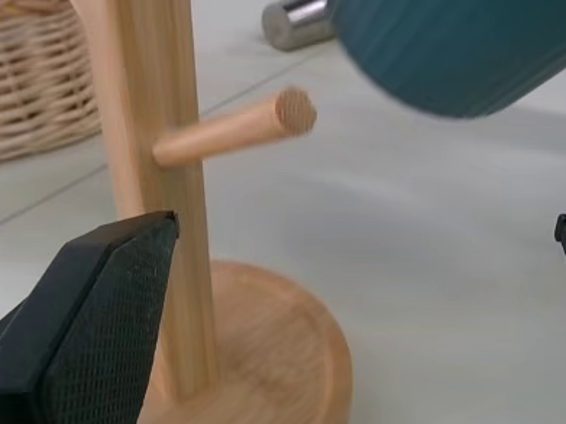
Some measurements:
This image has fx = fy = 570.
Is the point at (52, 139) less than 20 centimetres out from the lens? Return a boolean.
False
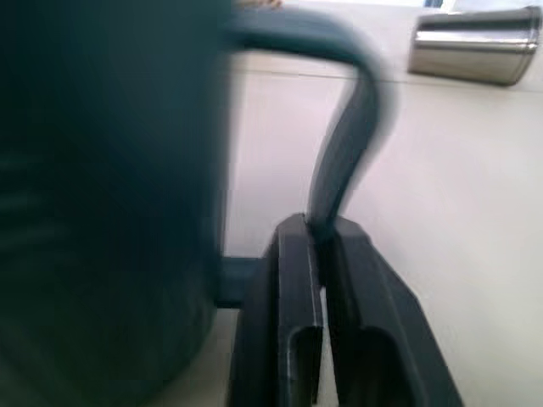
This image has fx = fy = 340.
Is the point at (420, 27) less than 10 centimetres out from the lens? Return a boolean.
False
